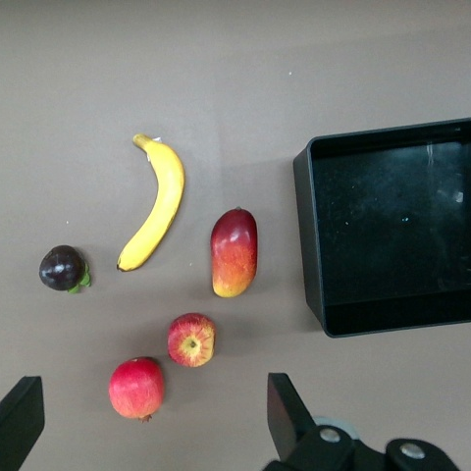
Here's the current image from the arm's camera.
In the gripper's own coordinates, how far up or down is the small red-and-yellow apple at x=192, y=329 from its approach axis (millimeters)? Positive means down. 86
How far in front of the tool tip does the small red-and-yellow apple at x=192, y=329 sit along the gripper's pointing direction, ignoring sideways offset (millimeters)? 333
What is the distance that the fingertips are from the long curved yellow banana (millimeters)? 388
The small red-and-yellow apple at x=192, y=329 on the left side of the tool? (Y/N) N
